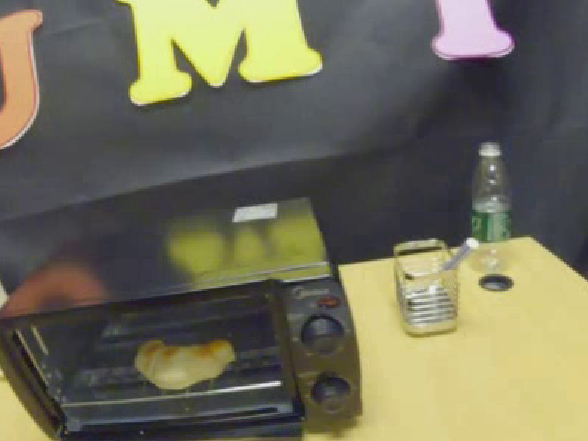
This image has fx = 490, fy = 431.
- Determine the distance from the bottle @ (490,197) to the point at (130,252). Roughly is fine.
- roughly 52 cm
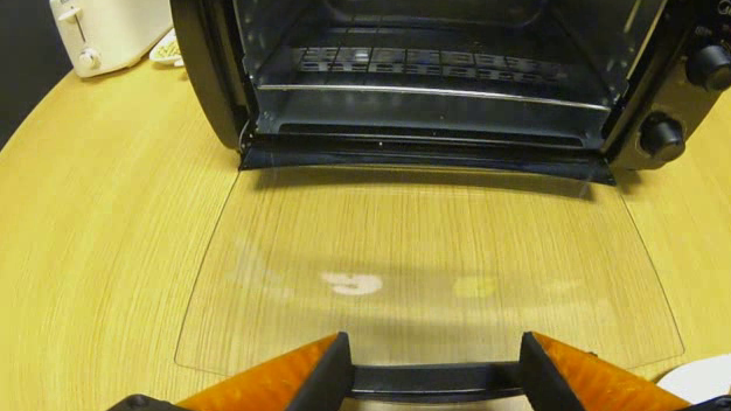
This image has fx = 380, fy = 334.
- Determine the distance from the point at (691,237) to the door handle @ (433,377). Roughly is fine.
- roughly 23 cm
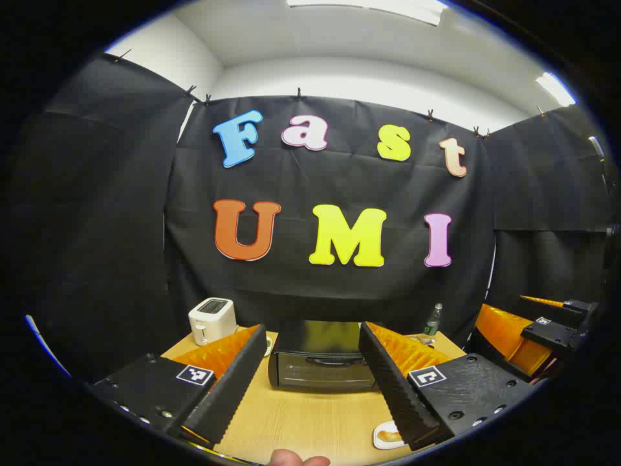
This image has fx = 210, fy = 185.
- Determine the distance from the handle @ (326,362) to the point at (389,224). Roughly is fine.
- roughly 68 cm
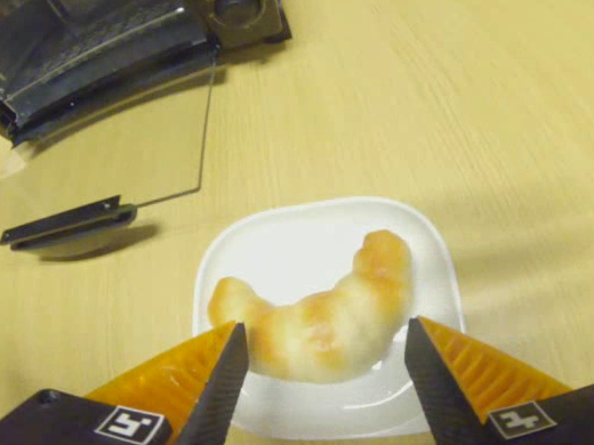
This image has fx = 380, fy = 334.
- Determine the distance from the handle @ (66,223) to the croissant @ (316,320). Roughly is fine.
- roughly 19 cm
